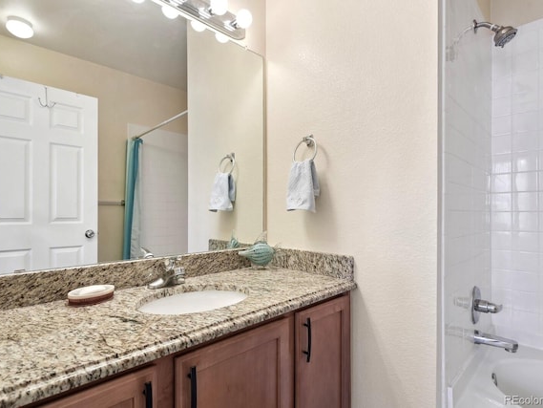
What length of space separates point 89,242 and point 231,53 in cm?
116

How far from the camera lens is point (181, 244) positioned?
1343 mm

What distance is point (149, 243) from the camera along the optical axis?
1.22 m

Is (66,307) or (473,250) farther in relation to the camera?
(473,250)

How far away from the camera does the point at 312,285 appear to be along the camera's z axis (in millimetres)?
1161

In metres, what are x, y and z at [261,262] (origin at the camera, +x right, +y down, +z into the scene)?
(-0.05, 0.28, 1.42)

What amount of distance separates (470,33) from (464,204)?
0.78 metres

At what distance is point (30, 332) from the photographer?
676 millimetres

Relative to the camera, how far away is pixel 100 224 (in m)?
1.08

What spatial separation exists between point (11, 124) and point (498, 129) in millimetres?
2210

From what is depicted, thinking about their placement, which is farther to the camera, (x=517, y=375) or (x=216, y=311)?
(x=517, y=375)

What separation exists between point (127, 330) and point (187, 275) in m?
0.60

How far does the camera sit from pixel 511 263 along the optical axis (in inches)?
65.4

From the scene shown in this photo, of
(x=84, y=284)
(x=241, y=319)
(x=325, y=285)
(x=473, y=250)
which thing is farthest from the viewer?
(x=473, y=250)

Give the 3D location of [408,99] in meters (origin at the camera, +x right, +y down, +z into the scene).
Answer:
(0.50, -0.38, 1.13)

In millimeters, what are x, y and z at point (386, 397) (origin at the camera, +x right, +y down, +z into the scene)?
(435, 733, 1154)

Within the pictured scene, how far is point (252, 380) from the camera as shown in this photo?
850mm

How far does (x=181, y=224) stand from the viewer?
137 cm

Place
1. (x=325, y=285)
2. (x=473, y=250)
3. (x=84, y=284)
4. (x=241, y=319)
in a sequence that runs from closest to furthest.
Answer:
(x=241, y=319), (x=84, y=284), (x=325, y=285), (x=473, y=250)

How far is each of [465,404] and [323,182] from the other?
1000 millimetres

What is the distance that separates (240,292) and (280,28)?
4.40 ft

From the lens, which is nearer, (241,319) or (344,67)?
(241,319)

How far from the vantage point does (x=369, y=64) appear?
123 centimetres
